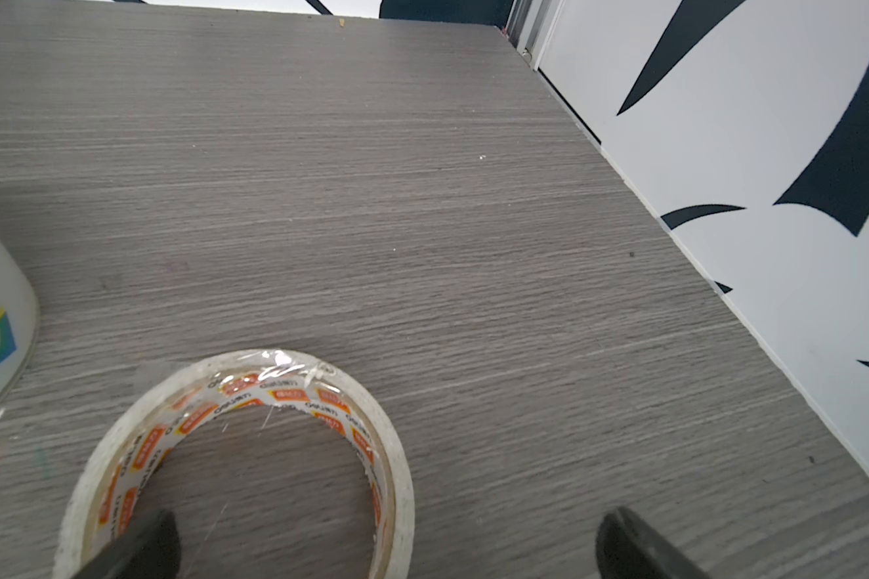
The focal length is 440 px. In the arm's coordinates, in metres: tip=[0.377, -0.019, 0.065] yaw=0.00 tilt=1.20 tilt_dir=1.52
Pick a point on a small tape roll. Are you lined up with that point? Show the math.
Small tape roll: at (400, 493)
Spot straight below the gripper: (370, 565)
Gap right in the image ≈ 0.008 m
Gap up in the image ≈ 0.016 m
Image right, in the arm's axes = (cos(yaw), sin(yaw)) = (cos(0.00), sin(0.00)) = (1.000, 0.000)
Image up, in the arm's axes = (-sin(yaw), cos(yaw)) = (0.000, 1.000)
Move = gap right * image right + gap up * image up = 0.008 * (1.000, 0.000) + 0.016 * (0.000, 1.000) = (0.008, 0.016) m
New position = tip + move = (0.377, -0.019) + (0.008, 0.016) = (0.385, -0.003) m
Length of the move = sqrt(0.008^2 + 0.016^2) = 0.018 m
Lined up (within 0.02 m)? 0.018 < 0.02, so yes
